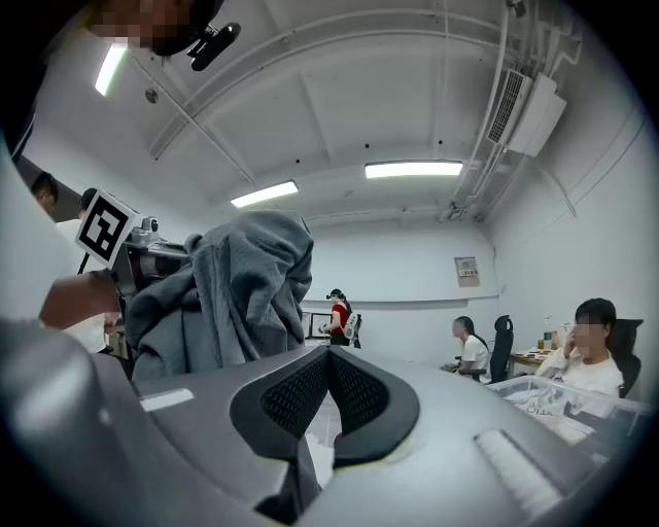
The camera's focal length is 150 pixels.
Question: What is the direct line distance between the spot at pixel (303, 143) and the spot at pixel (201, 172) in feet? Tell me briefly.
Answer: Roughly 6.6ft.

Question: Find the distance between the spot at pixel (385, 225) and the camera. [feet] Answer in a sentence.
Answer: I'd estimate 9.6ft.

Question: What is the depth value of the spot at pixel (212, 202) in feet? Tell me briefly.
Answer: Maybe 9.1ft.

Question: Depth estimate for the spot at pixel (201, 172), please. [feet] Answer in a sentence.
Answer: The spot at pixel (201, 172) sits about 7.0ft away.

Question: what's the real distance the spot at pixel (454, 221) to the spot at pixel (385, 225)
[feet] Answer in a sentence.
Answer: I'd say 4.7ft.

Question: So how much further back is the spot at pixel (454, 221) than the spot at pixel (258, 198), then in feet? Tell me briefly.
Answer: Just about 1.4ft.

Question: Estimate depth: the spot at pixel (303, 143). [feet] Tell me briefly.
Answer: 6.1ft or so.

